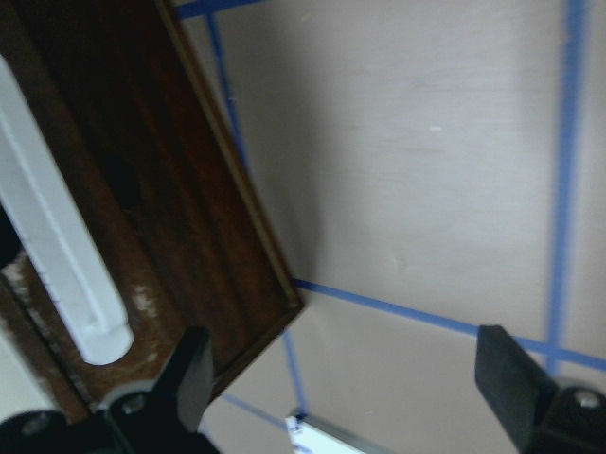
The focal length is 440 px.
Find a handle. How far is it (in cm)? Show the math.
Position in the image: (56, 256)
Edge pixels: (14, 229), (73, 201)
Span in the image = √((73 - 14)² + (229 - 201)²) = 65 px
Actual span ≈ 3.6 cm
Distance = focal length · actual span / span in the image = 440 · 3.6 / 65 = 24.4 cm
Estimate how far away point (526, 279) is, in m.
0.279
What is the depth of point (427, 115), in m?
0.269
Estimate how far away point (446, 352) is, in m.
0.345
